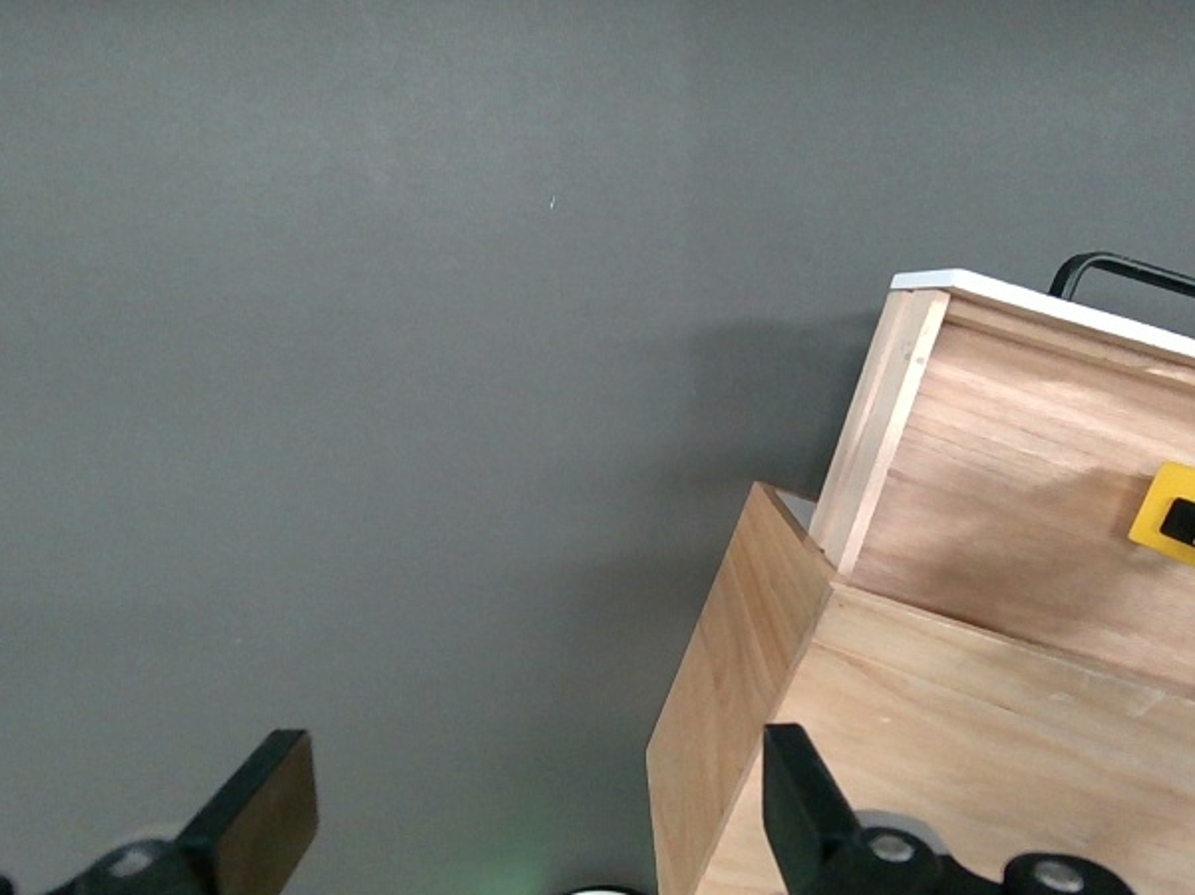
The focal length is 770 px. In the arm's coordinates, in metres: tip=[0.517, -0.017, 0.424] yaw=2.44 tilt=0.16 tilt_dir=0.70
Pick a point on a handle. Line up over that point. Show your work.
Handle: pixel (1126, 267)
Going straight down, the gripper lands at: (592, 425)
Gap right in the image: about 0.300 m
Gap up in the image: about 0.107 m
Image right, in the arm's axes = (cos(yaw), sin(yaw)) = (cos(2.44), sin(2.44)) = (-0.764, 0.645)
Image up, in the arm's axes = (-sin(yaw), cos(yaw)) = (-0.645, -0.764)
Move = gap right * image right + gap up * image up = 0.300 * (-0.764, 0.645) + 0.107 * (-0.645, -0.764) = (-0.298, 0.112) m
New position = tip + move = (0.517, -0.017) + (-0.298, 0.112) = (0.219, 0.095) m
Distance to move = sqrt((-0.298)^2 + 0.112^2) = 0.318 m
Lined up to begin with (within 0.02 m)? 0.318 >= 0.02, so no
